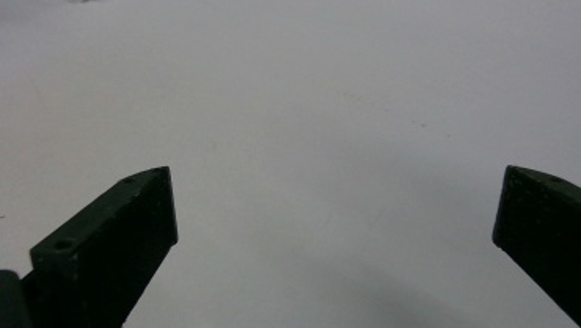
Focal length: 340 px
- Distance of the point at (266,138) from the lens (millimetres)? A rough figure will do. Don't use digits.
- One hundred eighty-nine millimetres.
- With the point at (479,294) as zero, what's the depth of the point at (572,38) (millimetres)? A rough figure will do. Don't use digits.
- One hundred eight millimetres.
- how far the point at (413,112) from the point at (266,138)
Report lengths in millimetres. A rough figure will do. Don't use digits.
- Eighty-six millimetres.
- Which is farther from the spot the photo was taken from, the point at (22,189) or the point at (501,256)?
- The point at (22,189).
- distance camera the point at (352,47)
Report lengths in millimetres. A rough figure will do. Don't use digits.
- Two hundred forty-three millimetres.
